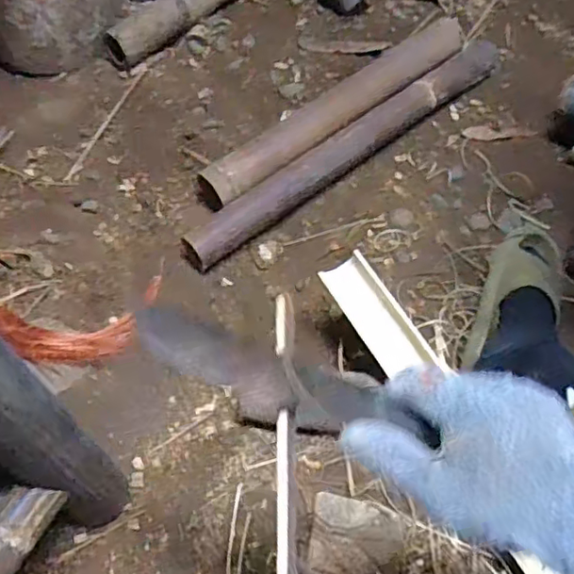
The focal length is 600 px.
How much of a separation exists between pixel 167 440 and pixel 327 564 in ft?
0.820

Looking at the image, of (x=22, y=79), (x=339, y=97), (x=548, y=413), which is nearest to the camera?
(x=548, y=413)

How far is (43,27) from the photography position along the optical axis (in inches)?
42.61

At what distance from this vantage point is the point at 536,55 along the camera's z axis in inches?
44.16

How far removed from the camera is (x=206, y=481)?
722 millimetres

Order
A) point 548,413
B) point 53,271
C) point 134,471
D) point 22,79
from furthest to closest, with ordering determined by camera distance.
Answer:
point 22,79 > point 53,271 > point 134,471 > point 548,413

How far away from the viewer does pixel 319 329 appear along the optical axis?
0.840 metres

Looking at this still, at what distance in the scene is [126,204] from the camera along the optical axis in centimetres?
99.9

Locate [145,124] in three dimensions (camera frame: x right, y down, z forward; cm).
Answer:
(-26.0, -29.8, 109.1)

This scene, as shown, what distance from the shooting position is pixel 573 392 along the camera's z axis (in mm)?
637

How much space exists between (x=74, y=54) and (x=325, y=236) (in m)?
0.649

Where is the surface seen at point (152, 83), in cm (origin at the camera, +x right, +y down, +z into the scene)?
(-25.8, -39.0, 113.6)

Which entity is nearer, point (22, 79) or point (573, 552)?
point (573, 552)

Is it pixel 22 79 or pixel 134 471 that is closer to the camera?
pixel 134 471

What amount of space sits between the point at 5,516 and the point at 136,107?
0.783 metres

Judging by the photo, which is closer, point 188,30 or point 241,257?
point 241,257

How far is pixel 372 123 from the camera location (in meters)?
1.021

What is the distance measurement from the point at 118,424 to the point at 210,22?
87.3 centimetres

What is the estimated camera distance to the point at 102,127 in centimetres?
108.9

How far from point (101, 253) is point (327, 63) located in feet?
1.848

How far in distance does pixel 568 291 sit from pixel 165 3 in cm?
91.0

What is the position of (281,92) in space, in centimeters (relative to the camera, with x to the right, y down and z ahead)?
(-1.1, -36.8, 112.5)

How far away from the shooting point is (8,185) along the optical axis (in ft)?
3.359
